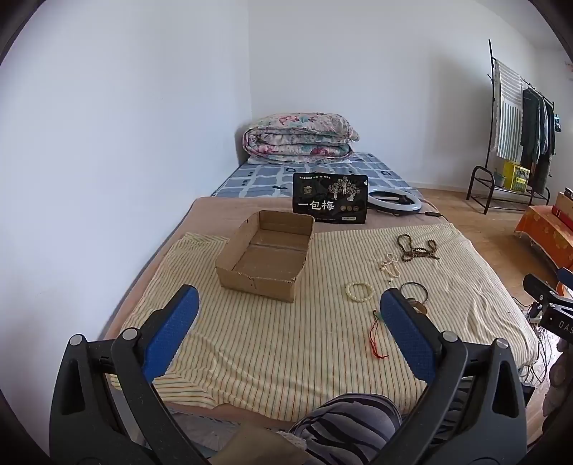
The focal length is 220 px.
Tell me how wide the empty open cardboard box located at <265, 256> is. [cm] 18.9 cm.
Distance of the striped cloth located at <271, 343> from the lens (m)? 0.339 m.
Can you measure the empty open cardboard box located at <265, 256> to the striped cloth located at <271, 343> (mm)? 238 mm.
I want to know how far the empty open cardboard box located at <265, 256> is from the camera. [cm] 53.8 cm.
